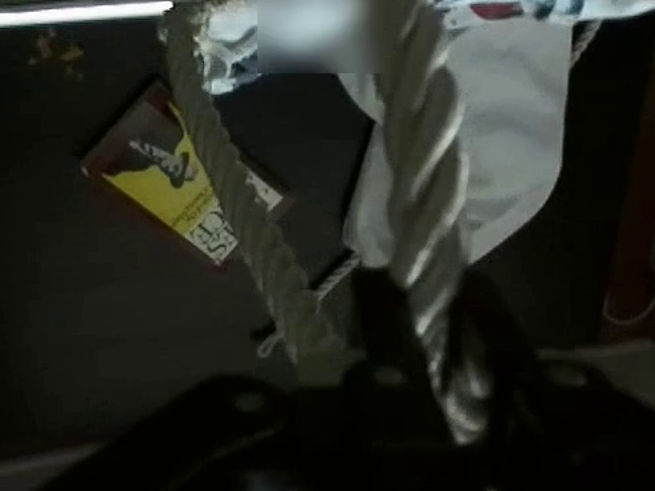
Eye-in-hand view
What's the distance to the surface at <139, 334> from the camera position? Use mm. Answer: 983 mm
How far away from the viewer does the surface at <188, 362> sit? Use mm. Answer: 1019 mm
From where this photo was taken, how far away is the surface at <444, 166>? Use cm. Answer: 15.9 cm
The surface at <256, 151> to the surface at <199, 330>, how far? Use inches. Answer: 8.1 in
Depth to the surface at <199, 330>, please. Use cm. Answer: 100.3 cm
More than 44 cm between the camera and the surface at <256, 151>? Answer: Yes
